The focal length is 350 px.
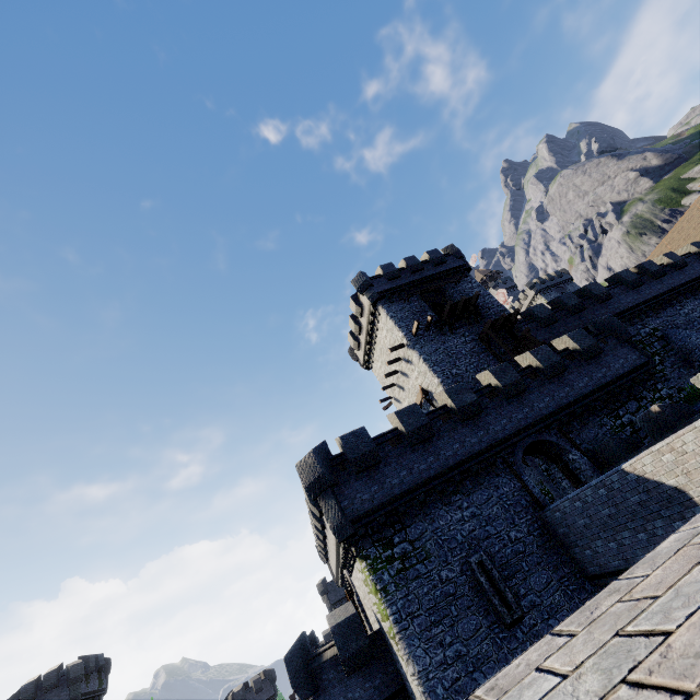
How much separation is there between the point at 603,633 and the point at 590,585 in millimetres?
17777

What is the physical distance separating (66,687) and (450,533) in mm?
54342

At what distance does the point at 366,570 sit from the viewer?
14.3 metres

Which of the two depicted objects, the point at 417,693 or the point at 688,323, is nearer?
the point at 417,693

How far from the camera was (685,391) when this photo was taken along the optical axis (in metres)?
21.5

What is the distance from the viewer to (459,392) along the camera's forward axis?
18.2 m

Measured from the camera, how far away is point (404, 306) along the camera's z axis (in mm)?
29953

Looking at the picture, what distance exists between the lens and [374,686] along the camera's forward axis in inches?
578

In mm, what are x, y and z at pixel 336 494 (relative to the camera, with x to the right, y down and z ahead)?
(-597, 6331, 15289)

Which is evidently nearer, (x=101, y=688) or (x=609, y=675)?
(x=609, y=675)

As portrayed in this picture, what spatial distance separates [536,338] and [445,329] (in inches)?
259

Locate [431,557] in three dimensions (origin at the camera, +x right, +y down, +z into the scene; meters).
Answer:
(3.34, 8.50, 14.35)

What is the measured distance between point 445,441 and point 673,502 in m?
8.46

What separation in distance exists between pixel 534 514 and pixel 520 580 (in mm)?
2805

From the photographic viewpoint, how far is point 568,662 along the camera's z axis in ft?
3.25

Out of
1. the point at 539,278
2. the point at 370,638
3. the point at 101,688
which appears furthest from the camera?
the point at 539,278

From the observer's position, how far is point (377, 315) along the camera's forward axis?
102ft

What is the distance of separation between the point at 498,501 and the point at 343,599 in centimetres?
5046

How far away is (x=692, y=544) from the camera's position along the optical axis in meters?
1.27

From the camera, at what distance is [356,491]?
50.6 feet

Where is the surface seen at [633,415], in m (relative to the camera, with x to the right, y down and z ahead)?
(15.24, 3.50, 18.80)

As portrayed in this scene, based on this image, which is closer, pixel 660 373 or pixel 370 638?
pixel 370 638

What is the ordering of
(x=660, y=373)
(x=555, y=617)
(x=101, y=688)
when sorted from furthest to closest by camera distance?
(x=101, y=688), (x=660, y=373), (x=555, y=617)
